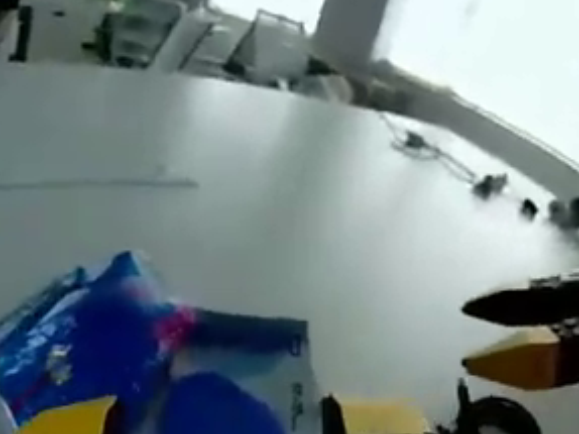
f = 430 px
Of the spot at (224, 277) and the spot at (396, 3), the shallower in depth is the spot at (224, 277).
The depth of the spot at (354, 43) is 2.8 meters.
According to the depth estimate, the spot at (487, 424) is 0.3 meters from the camera.
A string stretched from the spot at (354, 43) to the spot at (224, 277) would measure 2.8 meters.
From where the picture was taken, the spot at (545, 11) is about 1.8 meters away.
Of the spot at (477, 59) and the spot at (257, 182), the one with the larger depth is the spot at (477, 59).
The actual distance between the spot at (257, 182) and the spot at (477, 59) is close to 2.1 meters.
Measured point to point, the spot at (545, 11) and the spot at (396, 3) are 1.0 meters apart.
